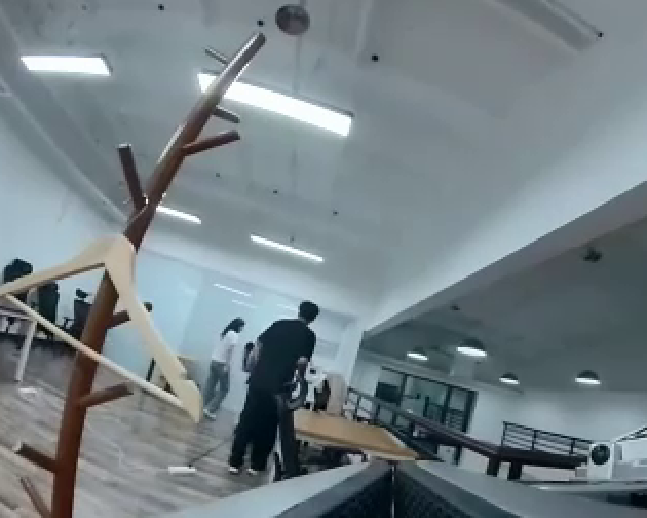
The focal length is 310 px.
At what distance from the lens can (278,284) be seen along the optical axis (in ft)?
18.220

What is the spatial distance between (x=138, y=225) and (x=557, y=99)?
7.934 feet

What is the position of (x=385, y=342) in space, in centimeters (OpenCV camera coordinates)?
(110.6, 151.5, 542.4)

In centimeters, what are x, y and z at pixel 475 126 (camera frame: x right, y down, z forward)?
(133.9, -126.7, 257.9)

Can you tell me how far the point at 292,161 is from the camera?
12.983 ft

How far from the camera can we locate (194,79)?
3246mm

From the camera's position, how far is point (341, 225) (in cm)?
527.5

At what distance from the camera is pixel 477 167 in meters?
2.854

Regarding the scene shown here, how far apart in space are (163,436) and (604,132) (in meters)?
4.261

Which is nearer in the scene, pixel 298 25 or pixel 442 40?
pixel 298 25

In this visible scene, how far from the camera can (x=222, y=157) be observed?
4.585m

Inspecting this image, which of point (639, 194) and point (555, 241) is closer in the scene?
point (639, 194)

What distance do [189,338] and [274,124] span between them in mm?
3673

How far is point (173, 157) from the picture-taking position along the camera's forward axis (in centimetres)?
47.0

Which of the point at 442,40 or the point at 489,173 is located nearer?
the point at 442,40

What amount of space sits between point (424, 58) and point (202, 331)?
16.340 ft

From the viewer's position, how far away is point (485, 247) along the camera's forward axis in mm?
2044

